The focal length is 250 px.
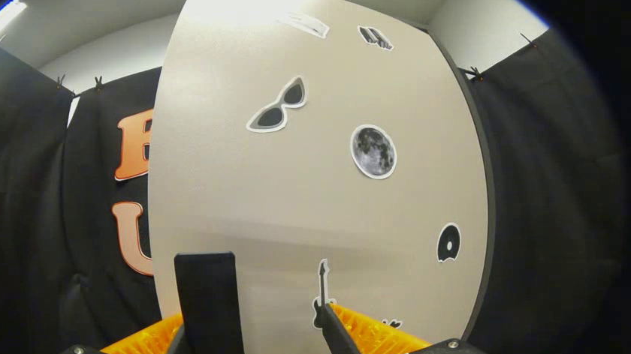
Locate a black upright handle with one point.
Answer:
(212, 324)

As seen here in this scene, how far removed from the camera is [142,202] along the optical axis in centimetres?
77.6

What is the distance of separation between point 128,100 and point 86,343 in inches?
52.23

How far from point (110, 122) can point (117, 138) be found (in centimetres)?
13.0

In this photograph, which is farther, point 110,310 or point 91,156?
point 91,156

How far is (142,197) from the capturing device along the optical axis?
2.556ft

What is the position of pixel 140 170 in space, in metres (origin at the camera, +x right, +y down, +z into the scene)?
(-0.681, -0.051, 0.799)

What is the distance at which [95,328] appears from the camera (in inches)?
20.96

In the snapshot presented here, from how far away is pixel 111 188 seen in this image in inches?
30.31

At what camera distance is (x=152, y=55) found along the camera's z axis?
96.5 centimetres

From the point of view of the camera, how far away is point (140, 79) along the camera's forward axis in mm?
894

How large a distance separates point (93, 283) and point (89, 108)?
1.015m

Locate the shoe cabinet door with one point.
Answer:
[306, 212]

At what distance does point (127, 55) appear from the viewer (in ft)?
3.127

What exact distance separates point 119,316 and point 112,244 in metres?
0.396

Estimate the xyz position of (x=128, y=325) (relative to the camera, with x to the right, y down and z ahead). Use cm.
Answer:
(-78.9, 72.9, 63.8)

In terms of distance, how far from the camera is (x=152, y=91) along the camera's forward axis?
34.72 inches
